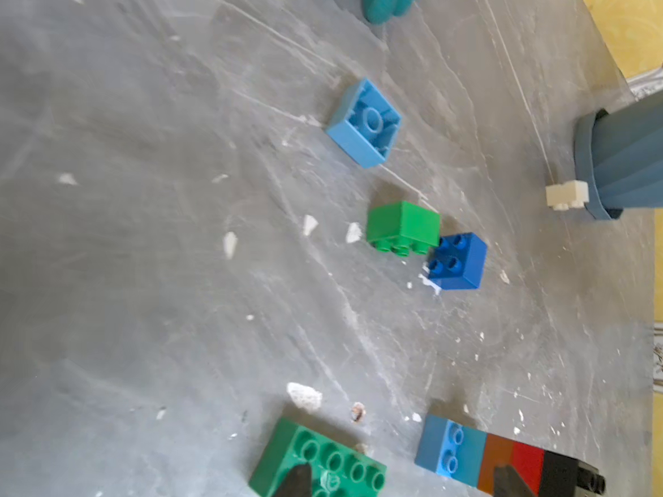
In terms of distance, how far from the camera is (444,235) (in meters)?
0.273

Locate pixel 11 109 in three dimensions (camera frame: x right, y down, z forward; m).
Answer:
(-0.105, -0.043, 0.152)

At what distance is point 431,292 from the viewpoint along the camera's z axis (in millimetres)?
259

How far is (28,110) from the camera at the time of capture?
15.4 centimetres

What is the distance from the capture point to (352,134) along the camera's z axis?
0.208 meters

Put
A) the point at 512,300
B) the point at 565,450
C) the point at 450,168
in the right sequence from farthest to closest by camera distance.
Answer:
1. the point at 565,450
2. the point at 512,300
3. the point at 450,168

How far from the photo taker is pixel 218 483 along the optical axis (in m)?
0.172

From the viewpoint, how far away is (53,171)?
155mm

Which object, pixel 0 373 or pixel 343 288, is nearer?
pixel 0 373

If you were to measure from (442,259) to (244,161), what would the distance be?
13.9 centimetres

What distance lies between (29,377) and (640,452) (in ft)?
2.342

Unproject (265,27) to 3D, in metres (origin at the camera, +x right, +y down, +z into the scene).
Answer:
(-0.031, -0.104, 0.208)

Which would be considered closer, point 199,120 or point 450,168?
point 199,120

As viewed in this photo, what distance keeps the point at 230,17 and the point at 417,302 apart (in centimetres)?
18.0

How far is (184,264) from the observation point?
17.5 cm

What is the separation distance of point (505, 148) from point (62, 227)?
322 millimetres

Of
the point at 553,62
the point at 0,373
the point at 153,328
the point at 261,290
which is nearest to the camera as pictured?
the point at 0,373

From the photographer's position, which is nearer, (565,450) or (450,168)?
(450,168)

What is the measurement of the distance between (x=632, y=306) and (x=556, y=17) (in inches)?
15.92

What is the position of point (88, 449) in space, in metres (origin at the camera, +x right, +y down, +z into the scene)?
(-0.086, 0.069, 0.150)

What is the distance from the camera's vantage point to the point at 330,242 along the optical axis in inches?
8.55

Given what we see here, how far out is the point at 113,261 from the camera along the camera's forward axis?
0.162 metres
